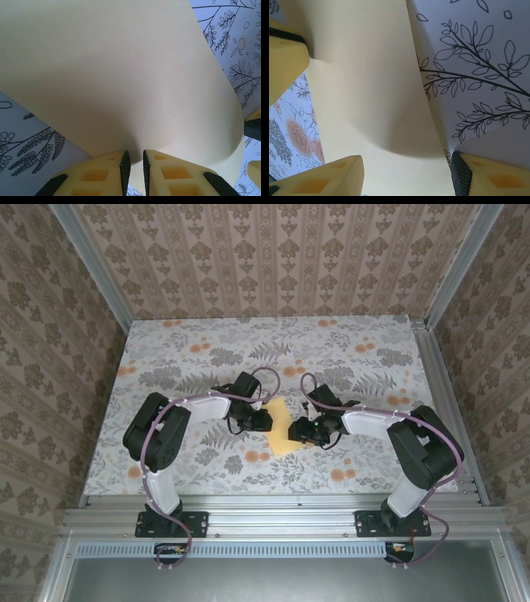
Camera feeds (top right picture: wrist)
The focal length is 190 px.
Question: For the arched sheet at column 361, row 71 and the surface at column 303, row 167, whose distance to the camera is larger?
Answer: The surface at column 303, row 167.

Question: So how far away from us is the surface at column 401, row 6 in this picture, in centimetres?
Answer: 8.1 centimetres.

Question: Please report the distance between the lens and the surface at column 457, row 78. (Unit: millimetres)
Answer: 78 millimetres.

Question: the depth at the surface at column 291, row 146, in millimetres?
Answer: 214 millimetres.

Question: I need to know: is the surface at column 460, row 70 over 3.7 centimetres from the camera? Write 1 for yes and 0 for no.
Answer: 1

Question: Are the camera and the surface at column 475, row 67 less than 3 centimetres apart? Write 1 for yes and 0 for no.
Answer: 0

